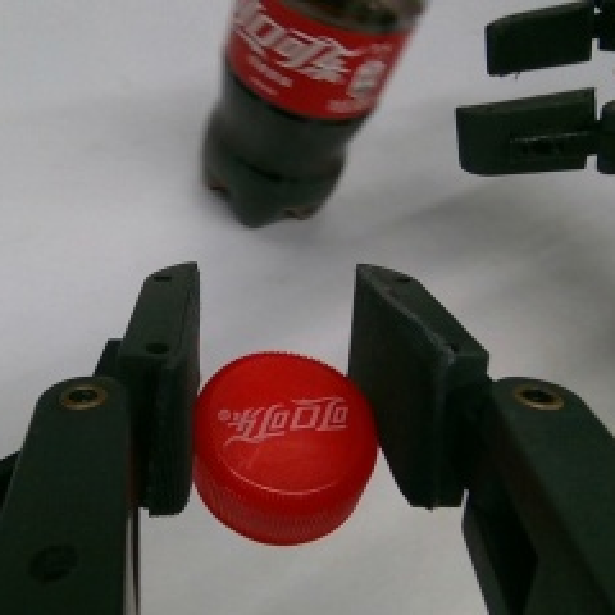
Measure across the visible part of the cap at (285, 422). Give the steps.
Physical size ≈ 3.2 cm
Edge pixels: (285, 352), (285, 544)
Apparent size = 544 − 352 = 192 px
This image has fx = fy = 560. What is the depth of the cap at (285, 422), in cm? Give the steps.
Depth = focal length × physical size ÷ apparent size = 560 × 3.2 ÷ 192 = 9.3 cm
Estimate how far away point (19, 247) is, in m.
0.22
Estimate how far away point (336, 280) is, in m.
0.24
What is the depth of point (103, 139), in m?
0.26
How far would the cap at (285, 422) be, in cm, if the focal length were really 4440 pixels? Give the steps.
Depth = focal length × physical size ÷ apparent size = 4440 × 3.2 ÷ 192 = 74.0 cm
